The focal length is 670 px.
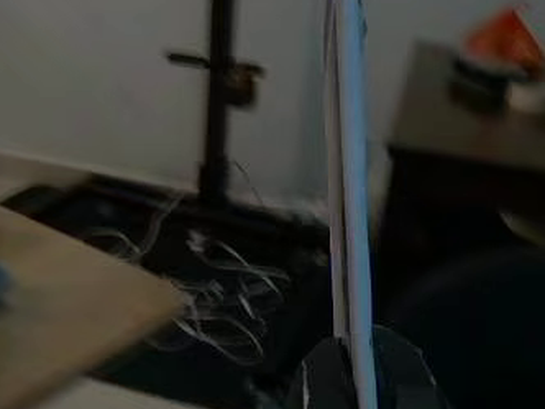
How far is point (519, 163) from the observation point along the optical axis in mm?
846

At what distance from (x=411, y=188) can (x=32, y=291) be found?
0.576 metres

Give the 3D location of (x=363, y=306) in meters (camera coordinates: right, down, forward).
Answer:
(0.012, 0.013, 0.086)

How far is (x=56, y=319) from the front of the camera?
380mm

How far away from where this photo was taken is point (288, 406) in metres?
0.087

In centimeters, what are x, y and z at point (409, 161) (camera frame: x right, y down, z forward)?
(17.7, -5.4, 86.4)

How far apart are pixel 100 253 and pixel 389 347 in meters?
0.386

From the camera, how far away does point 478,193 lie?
0.860m

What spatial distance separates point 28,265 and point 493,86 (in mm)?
988

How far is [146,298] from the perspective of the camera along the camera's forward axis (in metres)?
0.410

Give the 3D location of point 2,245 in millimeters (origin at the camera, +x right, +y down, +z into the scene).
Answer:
(-176, 27, 444)

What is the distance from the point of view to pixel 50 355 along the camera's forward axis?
1.151 feet

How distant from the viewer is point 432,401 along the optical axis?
80mm

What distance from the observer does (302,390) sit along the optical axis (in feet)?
0.282

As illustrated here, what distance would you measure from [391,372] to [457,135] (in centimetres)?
87.9

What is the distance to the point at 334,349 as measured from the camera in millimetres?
94

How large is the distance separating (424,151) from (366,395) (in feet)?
2.639
